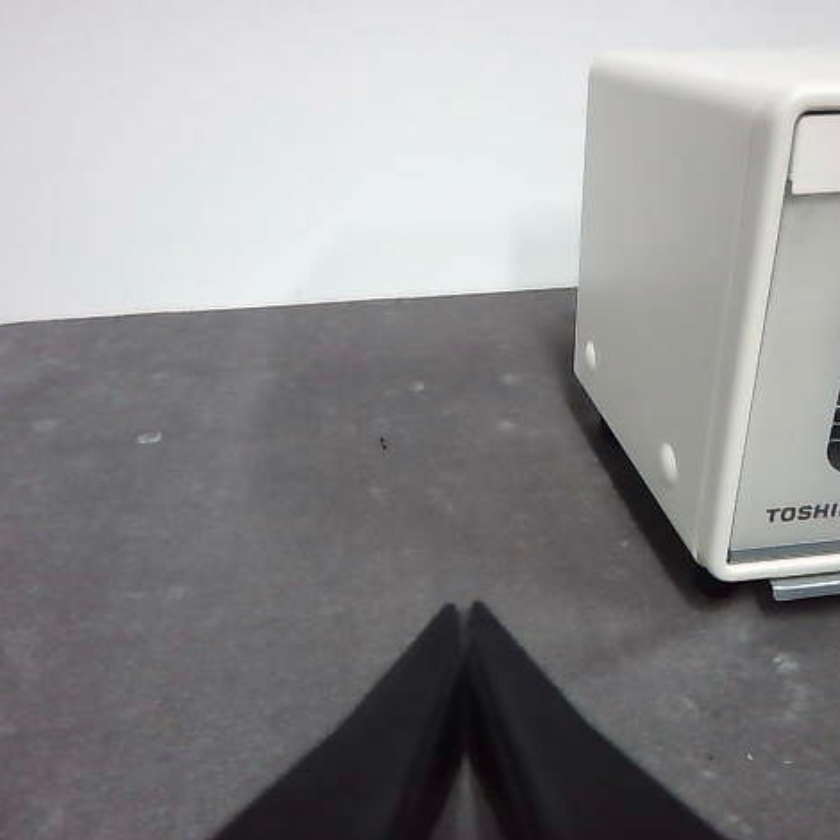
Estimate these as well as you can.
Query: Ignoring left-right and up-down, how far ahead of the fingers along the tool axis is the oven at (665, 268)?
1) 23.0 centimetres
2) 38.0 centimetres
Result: 1
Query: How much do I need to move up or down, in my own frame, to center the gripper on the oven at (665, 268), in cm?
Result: 1.6 centimetres up.
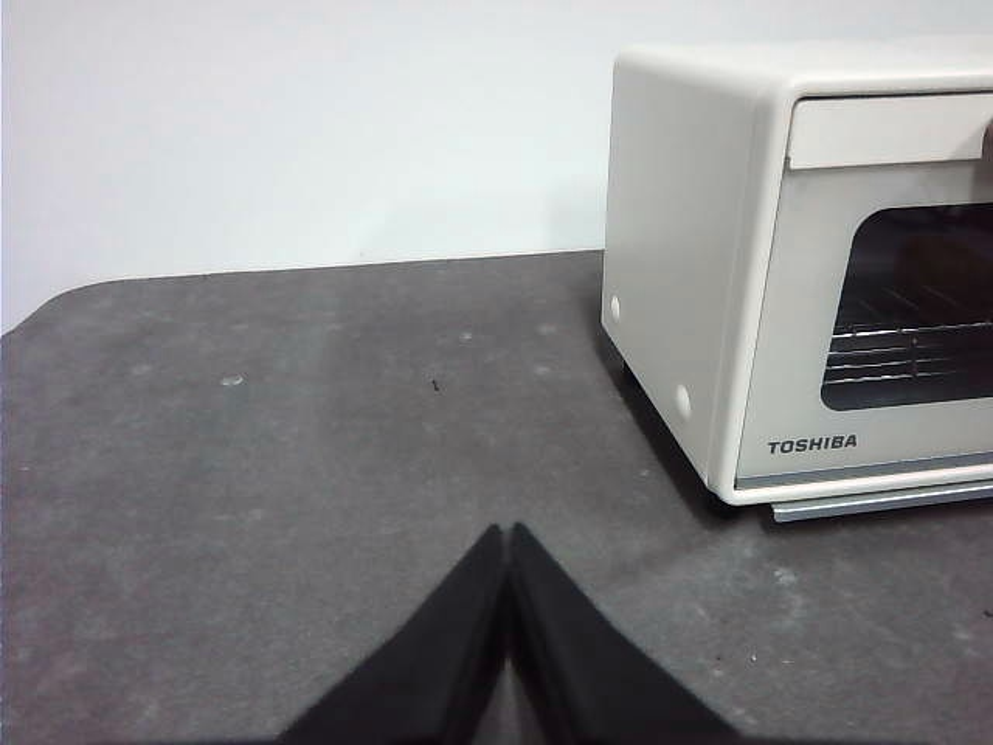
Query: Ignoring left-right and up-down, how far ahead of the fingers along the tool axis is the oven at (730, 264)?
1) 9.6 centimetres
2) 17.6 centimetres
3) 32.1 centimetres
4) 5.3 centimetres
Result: 2
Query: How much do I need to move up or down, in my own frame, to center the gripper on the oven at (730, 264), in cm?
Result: 1.3 centimetres up.
